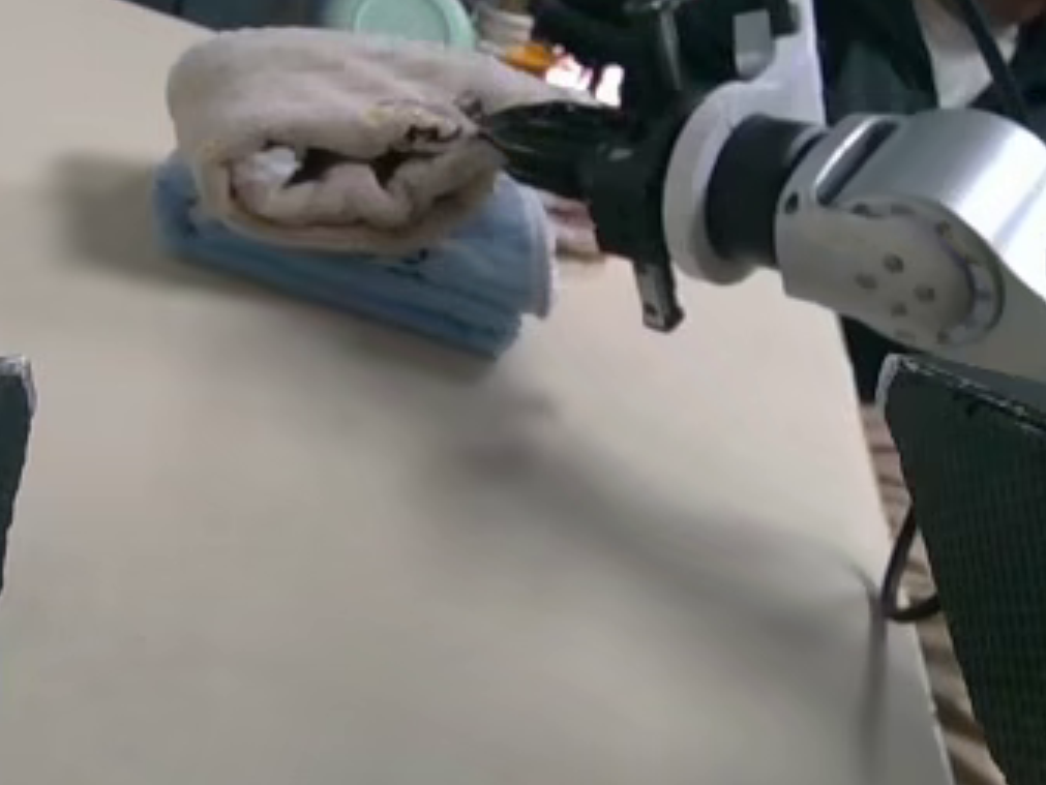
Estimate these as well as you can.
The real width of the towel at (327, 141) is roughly 5in.
